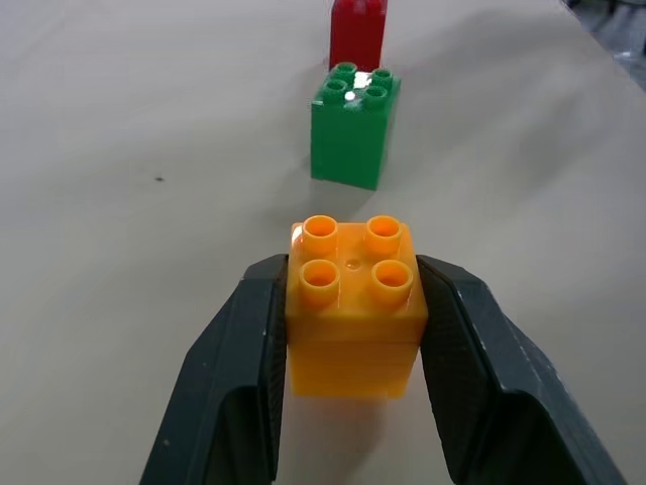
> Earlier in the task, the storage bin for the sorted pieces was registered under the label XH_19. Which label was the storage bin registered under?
XH_19
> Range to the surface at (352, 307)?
8.4 cm, roughly.
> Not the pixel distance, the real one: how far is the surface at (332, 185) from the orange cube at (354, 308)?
Around 10.0 cm.
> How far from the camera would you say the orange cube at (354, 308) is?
Maybe 8.4 cm.
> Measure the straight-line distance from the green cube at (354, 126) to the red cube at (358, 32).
8.5 cm or so.
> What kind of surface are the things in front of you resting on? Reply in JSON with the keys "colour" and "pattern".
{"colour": "whitish grey", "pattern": "plain"}
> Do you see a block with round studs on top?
Yes, I do.
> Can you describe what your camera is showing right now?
Two dark gripper fingers are on either side of an orange-yellow toy block with four round studs on top. Beyond it, a green block and a partly visible red block stand in a line on a pale, plain surface.
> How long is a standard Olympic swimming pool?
50 metres
